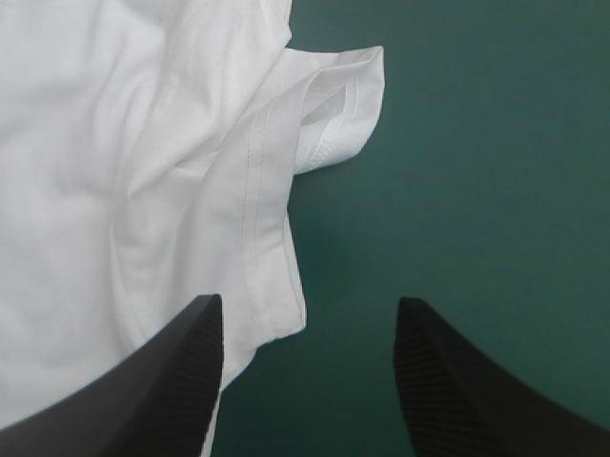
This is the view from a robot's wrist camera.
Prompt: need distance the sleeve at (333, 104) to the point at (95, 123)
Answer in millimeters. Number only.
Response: 120

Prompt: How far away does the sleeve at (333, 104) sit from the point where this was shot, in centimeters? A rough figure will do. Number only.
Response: 24

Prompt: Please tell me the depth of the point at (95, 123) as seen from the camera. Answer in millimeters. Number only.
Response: 239

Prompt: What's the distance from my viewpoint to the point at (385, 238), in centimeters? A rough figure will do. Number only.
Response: 25

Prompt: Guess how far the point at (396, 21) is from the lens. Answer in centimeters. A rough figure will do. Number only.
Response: 25

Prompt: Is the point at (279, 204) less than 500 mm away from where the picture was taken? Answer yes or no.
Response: yes

